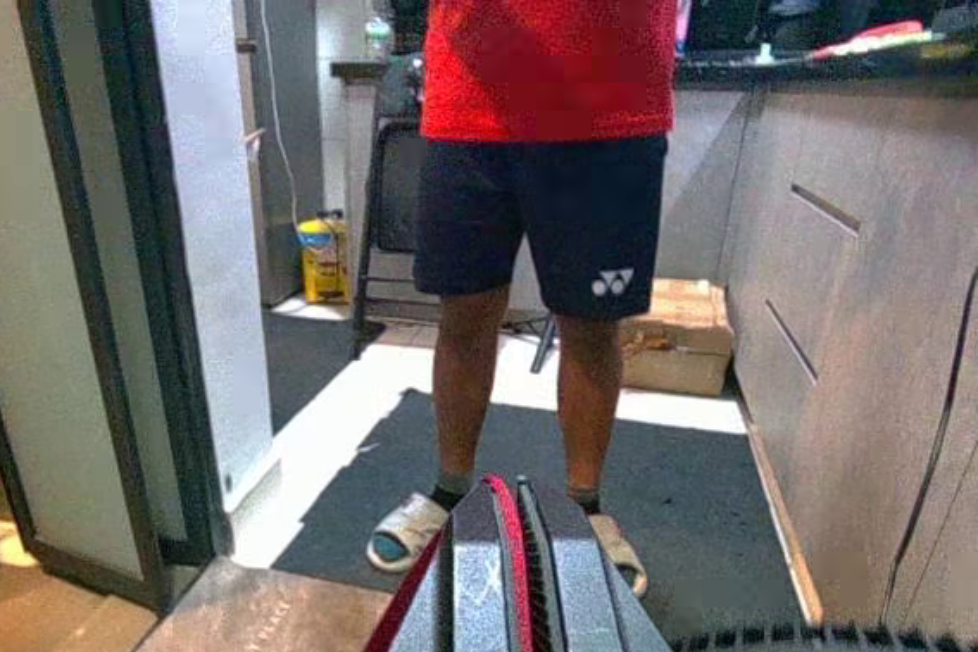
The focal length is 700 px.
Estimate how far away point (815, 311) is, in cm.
117.6
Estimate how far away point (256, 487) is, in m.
1.252
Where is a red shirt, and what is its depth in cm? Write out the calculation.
Position in the image: (520, 69)
Edges: (426, 70), (671, 70)
Size in pixels = 671 - 426 = 245 px
True size ≈ 31.7 cm
Depth = focal length * true size / size in pixels = 700 * 31.7 / 245 = 90.6 cm
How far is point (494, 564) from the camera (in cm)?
8.2
